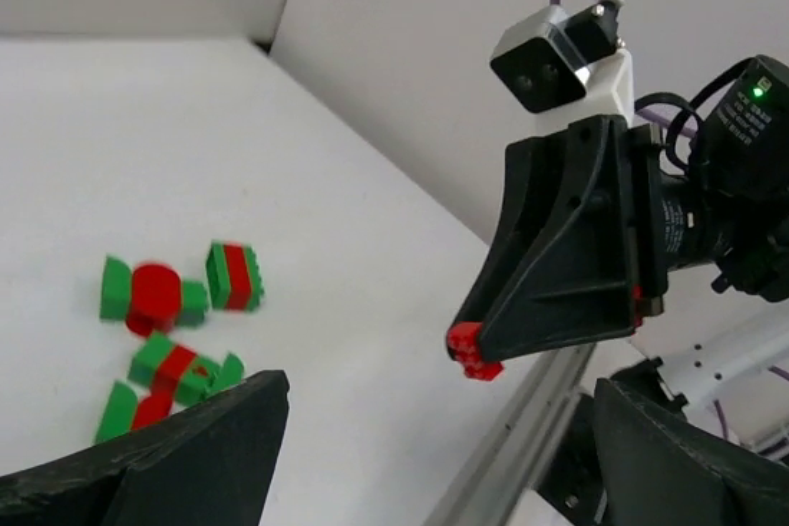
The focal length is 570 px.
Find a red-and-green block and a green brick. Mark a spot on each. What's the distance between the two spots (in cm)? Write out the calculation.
Red-and-green block: at (234, 277), depth ≈ 53.2 cm
Green brick: at (116, 274), depth ≈ 46.6 cm
Difference across the image ≈ 7.3 cm
Depth difference = 53.2 − 46.6 = 6.6 cm
Total distance = √(difference across the image² + depth difference²) = √(7.3² + 6.6²) = 9.8 cm
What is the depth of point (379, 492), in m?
0.501
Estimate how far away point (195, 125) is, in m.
0.699
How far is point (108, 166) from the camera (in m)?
0.579
